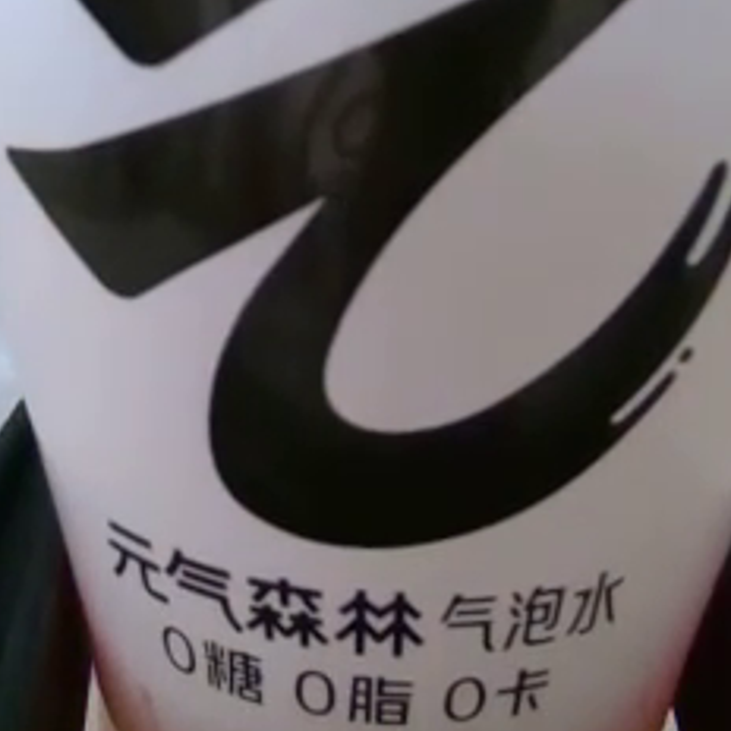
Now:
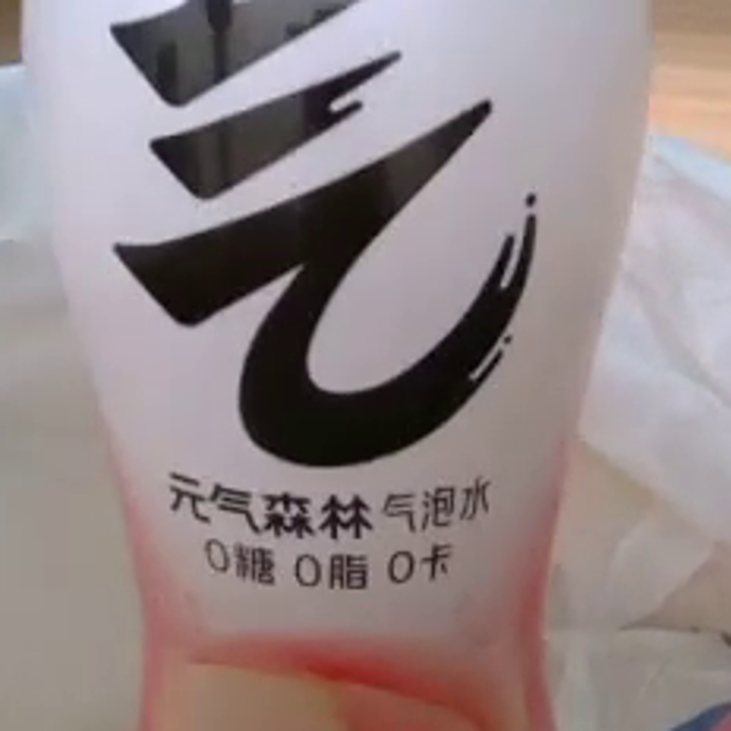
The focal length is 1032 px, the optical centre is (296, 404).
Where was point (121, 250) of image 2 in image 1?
moved
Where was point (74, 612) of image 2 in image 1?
out of view
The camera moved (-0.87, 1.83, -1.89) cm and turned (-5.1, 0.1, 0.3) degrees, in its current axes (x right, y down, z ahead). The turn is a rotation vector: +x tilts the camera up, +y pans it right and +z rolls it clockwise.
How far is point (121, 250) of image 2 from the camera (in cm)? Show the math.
In image 1: it moved, so can't triangulate
Estimated depth ≈ 9.6 cm
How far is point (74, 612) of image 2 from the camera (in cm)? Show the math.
In image 1: out of view, so can't triangulate
Estimated depth ≈ 20.6 cm
